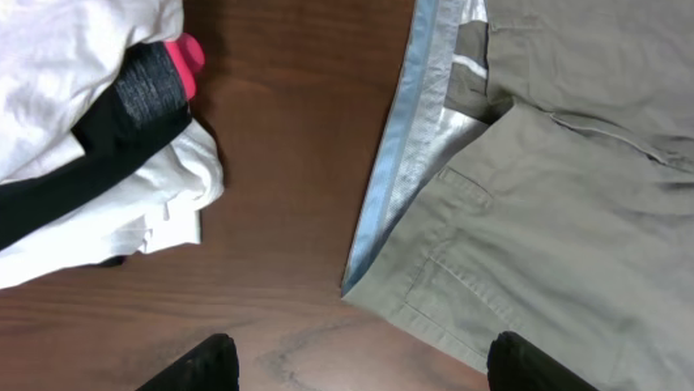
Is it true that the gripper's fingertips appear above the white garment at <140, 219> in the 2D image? no
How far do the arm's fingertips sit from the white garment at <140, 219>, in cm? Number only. 25.2
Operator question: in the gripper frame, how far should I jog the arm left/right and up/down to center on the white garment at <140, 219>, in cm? left 15.6 and down 6.5
